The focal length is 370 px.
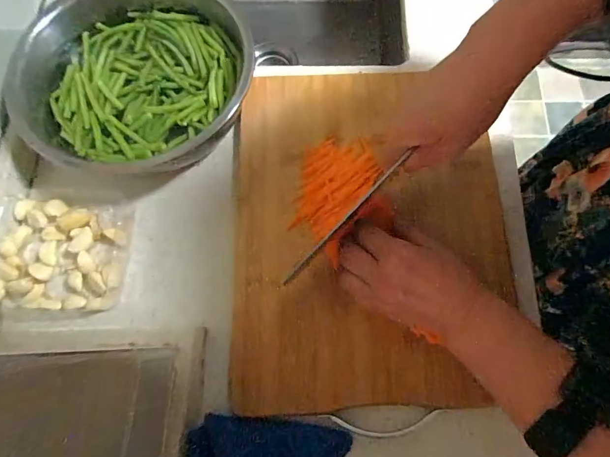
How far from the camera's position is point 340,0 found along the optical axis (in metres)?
0.772

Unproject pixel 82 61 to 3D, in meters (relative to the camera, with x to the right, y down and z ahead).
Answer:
(-0.262, -0.199, 0.466)

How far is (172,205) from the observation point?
455 millimetres

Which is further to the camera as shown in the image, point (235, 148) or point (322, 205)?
point (235, 148)

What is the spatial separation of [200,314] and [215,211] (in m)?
0.125

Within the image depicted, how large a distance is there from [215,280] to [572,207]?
0.374 meters

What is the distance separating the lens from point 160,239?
1.457 feet

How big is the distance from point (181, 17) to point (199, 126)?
157 millimetres

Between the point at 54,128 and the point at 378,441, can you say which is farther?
the point at 54,128

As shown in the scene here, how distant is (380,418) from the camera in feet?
1.153

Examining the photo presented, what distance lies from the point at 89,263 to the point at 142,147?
0.138m

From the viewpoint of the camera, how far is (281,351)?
378 mm

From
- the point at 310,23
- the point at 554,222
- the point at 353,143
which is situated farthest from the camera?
the point at 310,23

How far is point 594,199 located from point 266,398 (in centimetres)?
34.4

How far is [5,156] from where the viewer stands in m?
0.440

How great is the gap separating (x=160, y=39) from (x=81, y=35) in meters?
0.092

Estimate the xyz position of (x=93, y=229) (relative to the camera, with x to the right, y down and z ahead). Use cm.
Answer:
(-23.3, 0.1, 43.5)

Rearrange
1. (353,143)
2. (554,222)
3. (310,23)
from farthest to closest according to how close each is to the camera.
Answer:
1. (310,23)
2. (353,143)
3. (554,222)

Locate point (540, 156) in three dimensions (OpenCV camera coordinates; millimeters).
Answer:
(265, -81, 388)

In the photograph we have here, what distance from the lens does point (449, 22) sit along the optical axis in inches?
44.01

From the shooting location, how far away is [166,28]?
47.3cm

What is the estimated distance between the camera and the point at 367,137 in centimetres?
42.9

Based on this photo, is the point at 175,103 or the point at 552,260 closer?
the point at 552,260
